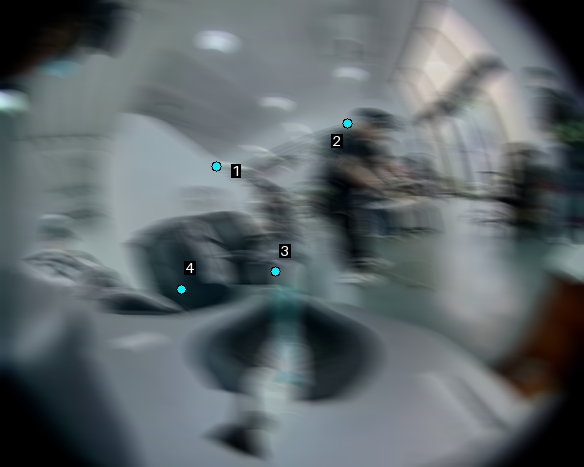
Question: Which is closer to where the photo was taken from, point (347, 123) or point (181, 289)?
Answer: point (181, 289)

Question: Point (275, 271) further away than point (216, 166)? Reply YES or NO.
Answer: NO

